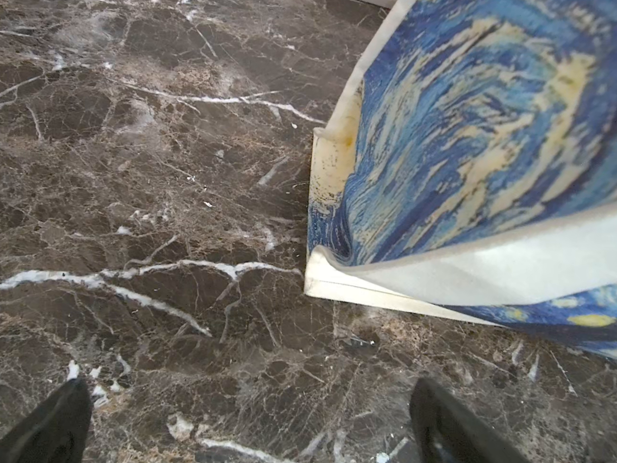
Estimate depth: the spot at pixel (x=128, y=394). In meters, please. 0.192 meters
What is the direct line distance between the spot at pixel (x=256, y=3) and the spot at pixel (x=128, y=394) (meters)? 0.400 meters
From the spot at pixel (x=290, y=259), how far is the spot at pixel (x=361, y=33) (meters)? 0.299 meters
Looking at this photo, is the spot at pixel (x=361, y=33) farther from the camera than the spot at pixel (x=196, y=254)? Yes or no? yes
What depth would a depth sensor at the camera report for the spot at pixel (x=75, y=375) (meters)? 0.184 meters
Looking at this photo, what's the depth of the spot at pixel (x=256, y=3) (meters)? 0.366 meters
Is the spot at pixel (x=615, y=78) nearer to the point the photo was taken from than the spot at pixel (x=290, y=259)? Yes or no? yes
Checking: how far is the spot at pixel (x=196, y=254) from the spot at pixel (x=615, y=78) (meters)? 0.225 meters
